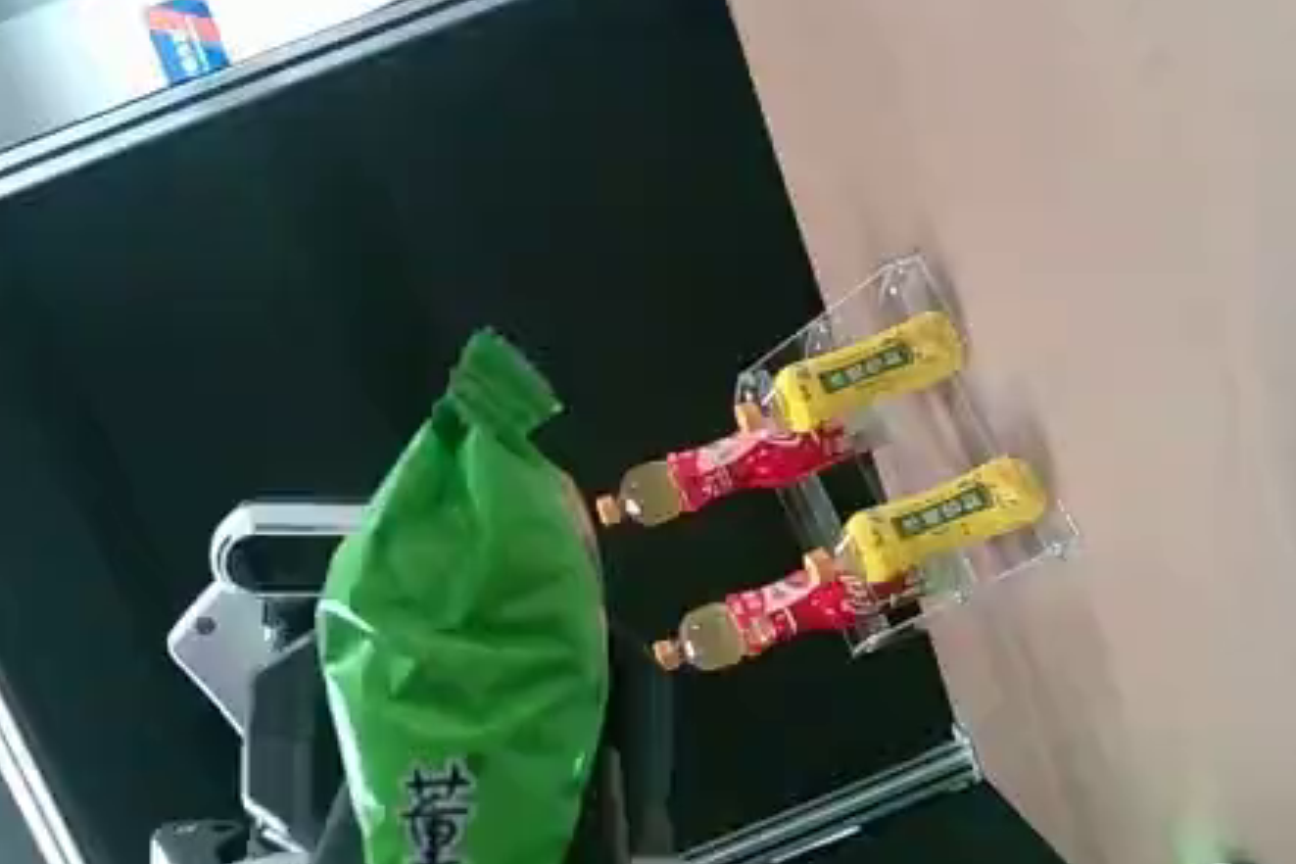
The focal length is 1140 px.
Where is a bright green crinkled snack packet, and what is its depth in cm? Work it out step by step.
Location: (462, 606)
Opposite edges: (339, 728), (602, 707)
Size in pixels = √((602 − 339)² + (728 − 707)²) = 264 px
Real size ≈ 2.8 cm
Distance from the camera = focal length × real size ÷ size in pixels = 1140 × 2.8 ÷ 264 = 12.1 cm
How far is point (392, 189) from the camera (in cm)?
135.4
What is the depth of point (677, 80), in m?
1.360
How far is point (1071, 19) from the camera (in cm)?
72.2
